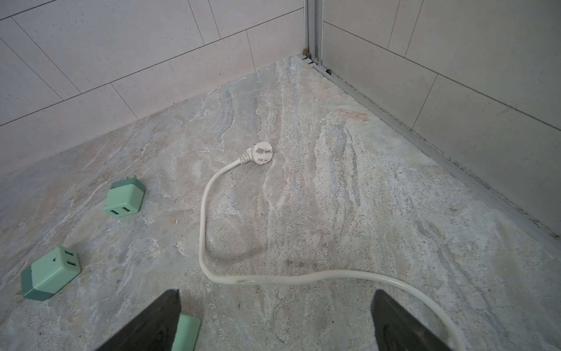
Which is further off, pixel (492, 271) or pixel (171, 123)?
A) pixel (492, 271)
B) pixel (171, 123)
-> B)
Assess if pixel (230, 281) is at a larger distance from the camera than pixel (314, 175).
A) Yes
B) No
-> B)
Camera distance of pixel (429, 272)?
A) 5.5 cm
B) 18.6 cm
C) 10.1 cm
-> B)
What distance separates pixel (493, 257) from the camera?
A) 32.2 cm
B) 18.3 cm
-> B)
How far into the scene is pixel (349, 211), counting from the camera?
A) 11.2 cm
B) 23.3 cm
-> B)
Estimate the distance that separates pixel (492, 271) and pixel (493, 257).
A) 1.4 cm
B) 2.7 cm
-> A)
